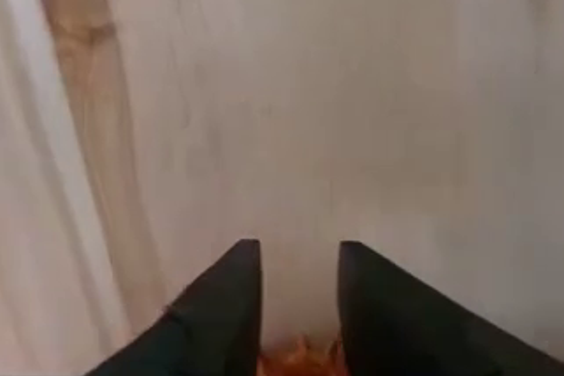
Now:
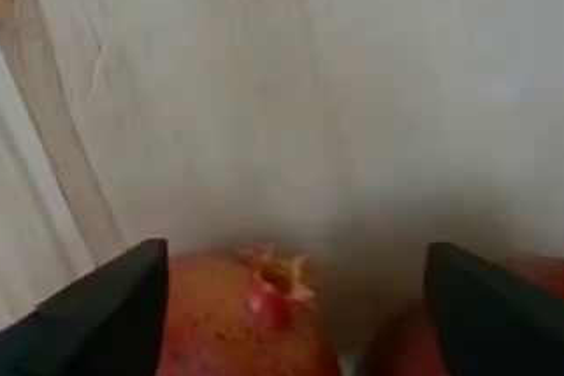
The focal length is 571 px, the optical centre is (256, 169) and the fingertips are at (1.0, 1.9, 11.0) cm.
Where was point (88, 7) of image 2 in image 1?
[181, 71]
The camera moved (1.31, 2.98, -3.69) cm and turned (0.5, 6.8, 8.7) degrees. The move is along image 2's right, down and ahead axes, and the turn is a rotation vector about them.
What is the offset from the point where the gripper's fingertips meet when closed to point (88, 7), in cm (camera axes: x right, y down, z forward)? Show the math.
Match in image 1: (181, 71)
Lens distortion: small
Corrected for the turn = (181, 71) rotated by (-0.5, -6.8, -8.7) degrees = (97, 92)
Parallax in y = 92 − 7 = 85 px
Pixels from centre = 92 − 169 = -77 px
Depth = (focal length × move down − pixels from centre × move ahead) ÷ parallax = (571 × 2.98 − (-77) × (-3.69)) ÷ 85 = (1701.58 − 284.13) ÷ 85 = 1417.45 ÷ 85 = 16.7 cm
Right of the camera = (x − centre x) × depth ÷ focal length = (88 − 256) × 16.7 ÷ 571 = -4.9 cm
Down from the camera = (y − centre y) × depth ÷ focal length = (7 − 169) × 16.7 ÷ 571 = -4.7 cm
From the fingertips = (right, down, depth) − fingertips = (-4.9, -4.7, 16.7) − (1.0, 1.9, 11.0) = (-5.9, -6.6, 5.7) cm
Between the fingers? no
